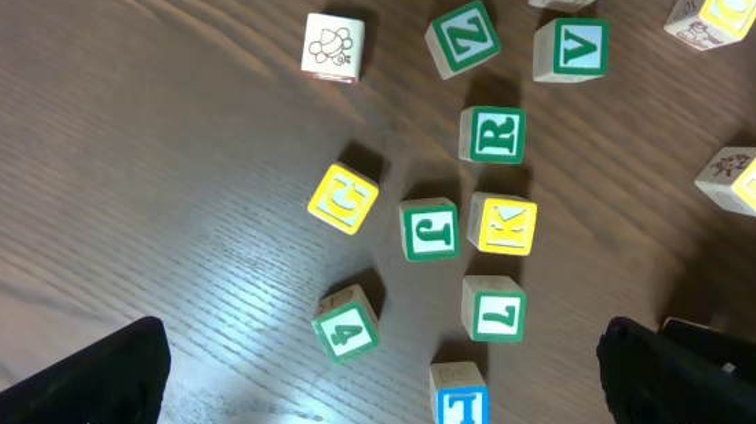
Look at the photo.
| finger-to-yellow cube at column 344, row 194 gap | 0.15 meters |
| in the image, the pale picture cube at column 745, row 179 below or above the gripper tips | above |
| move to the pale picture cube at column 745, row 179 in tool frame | 0.21 meters right, then 0.03 meters down, then 0.16 meters forward |
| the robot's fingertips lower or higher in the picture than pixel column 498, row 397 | higher |
